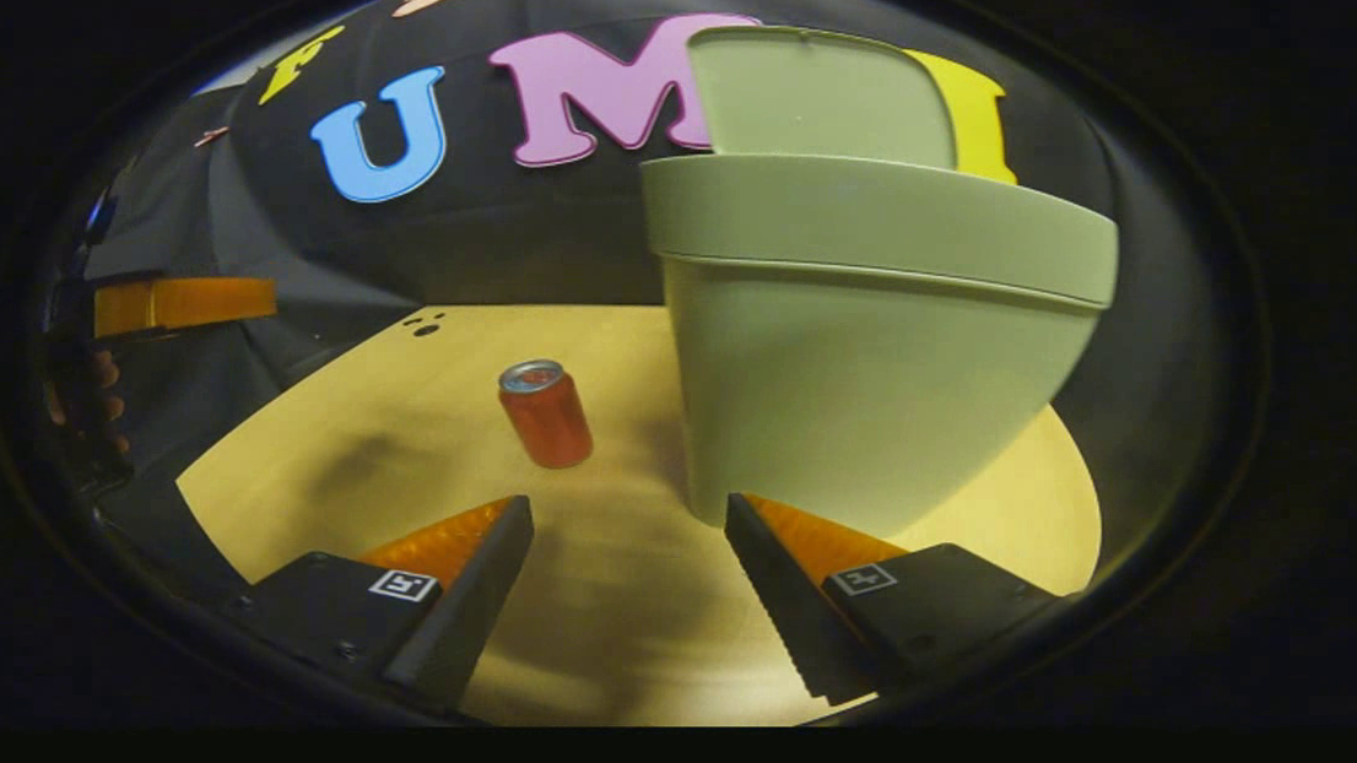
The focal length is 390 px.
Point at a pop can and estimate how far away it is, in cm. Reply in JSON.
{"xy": [546, 414], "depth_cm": 33.5}
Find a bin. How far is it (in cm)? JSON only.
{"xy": [868, 340], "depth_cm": 13.2}
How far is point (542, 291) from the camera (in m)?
0.702
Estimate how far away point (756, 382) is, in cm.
16.6
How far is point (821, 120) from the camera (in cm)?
21.6
